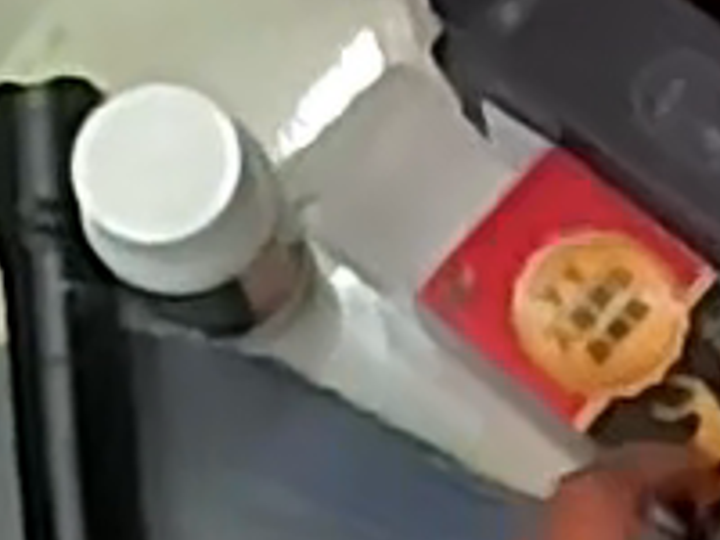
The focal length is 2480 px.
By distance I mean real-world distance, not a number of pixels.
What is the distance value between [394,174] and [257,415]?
0.071 meters

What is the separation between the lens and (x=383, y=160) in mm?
643

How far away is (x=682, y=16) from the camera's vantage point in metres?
0.571

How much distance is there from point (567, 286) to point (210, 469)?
11.2cm

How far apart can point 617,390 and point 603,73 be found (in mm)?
75

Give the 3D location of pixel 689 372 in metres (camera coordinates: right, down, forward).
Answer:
(0.078, 0.024, 0.582)

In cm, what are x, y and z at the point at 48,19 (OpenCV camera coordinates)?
(-8.4, -6.8, 69.1)

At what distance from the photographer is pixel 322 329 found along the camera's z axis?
0.645 metres

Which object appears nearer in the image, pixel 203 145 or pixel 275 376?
pixel 203 145

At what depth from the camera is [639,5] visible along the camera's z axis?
1.886ft

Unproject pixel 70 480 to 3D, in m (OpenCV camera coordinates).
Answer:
(-0.072, 0.053, 0.628)

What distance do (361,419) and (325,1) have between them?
0.383 feet

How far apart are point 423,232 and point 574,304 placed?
62mm

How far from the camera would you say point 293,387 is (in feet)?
2.115

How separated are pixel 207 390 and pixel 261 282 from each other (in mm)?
33

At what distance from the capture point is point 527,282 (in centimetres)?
59.3

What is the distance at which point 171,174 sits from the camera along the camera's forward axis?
58.2cm

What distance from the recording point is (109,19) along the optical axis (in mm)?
690

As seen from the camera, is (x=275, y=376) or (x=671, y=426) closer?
(x=671, y=426)

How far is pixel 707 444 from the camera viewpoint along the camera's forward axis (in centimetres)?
57.2

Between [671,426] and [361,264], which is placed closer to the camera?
[671,426]
